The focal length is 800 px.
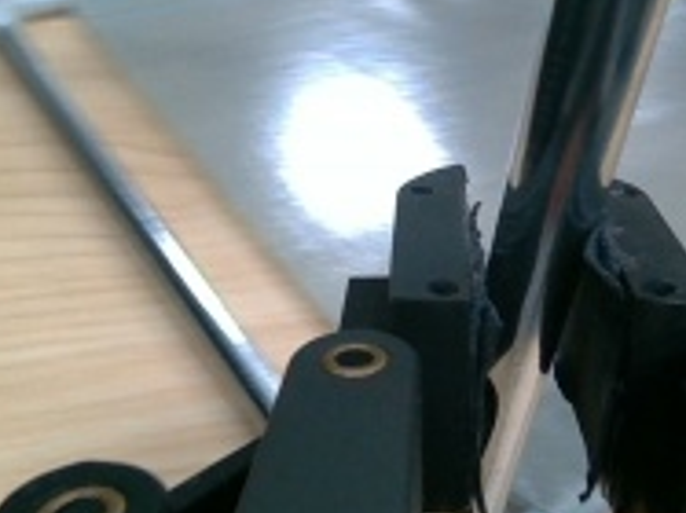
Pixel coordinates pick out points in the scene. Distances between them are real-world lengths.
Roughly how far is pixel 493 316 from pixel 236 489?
1.25 inches

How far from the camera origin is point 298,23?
31.9cm

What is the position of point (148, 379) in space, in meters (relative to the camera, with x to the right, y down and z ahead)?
(-0.044, 0.028, 0.190)

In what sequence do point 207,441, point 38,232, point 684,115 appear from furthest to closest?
point 684,115, point 38,232, point 207,441

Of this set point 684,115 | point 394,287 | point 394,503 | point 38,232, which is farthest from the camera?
point 684,115

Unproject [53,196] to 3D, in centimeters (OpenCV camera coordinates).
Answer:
(-8.1, -1.7, 23.5)

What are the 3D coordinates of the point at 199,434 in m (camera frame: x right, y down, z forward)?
(-0.030, 0.039, 0.179)

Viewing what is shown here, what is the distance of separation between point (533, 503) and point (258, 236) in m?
0.10

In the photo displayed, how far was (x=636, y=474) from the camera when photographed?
0.08 meters

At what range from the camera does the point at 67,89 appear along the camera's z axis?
0.903ft

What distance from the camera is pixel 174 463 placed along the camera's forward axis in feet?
0.57

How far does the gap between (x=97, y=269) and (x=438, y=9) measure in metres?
0.19

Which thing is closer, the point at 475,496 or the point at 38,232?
the point at 475,496

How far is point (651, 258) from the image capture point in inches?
3.21

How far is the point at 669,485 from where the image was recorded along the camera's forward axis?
0.267 feet

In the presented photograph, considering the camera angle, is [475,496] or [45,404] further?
[45,404]

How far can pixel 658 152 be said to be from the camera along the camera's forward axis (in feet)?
0.87

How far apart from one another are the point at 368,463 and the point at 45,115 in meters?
0.23

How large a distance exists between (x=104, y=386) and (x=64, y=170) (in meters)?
0.08

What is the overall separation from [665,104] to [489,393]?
0.23 m

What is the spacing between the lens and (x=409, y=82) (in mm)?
291

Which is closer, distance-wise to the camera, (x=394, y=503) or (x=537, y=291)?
(x=394, y=503)

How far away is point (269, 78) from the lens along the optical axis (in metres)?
0.29
